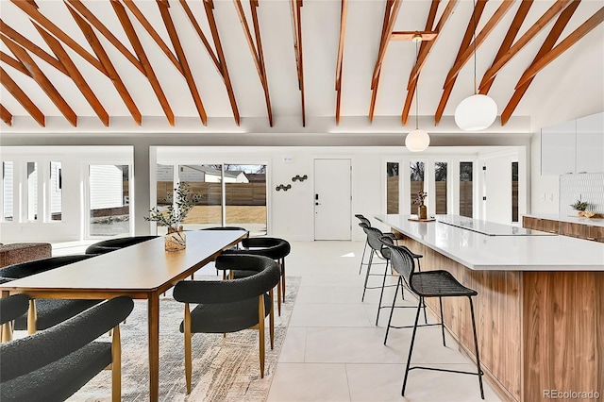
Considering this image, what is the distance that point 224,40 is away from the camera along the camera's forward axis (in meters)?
4.90

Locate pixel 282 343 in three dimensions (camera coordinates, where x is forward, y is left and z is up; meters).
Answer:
(2.65, 0.16, -1.16)

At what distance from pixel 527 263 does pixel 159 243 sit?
2887 millimetres

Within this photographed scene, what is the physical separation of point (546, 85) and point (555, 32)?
110cm

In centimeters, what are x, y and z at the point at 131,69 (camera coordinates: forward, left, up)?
(534, 280, 216)

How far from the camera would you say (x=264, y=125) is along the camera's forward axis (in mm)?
6176

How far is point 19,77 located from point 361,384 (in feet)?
23.0

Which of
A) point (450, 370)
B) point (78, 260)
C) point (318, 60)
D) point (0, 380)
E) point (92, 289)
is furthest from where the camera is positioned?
point (318, 60)

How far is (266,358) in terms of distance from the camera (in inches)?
94.4

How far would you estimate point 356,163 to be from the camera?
8.33 meters

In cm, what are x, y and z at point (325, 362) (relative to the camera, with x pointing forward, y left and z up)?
(234, -17, -117)

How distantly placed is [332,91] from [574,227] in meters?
4.07

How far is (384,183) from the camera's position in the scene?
834 centimetres

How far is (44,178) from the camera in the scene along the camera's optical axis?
8227 mm

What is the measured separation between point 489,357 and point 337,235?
6.28 m

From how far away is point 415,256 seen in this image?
110 inches

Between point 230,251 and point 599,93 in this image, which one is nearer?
point 230,251

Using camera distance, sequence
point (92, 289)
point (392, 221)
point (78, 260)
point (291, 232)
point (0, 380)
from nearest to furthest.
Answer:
point (0, 380) → point (92, 289) → point (78, 260) → point (392, 221) → point (291, 232)

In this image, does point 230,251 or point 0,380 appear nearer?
point 0,380

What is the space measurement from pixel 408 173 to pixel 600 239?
4791mm

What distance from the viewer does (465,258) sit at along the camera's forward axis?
1.84m

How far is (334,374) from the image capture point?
220cm

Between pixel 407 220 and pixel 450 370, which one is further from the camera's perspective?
pixel 407 220
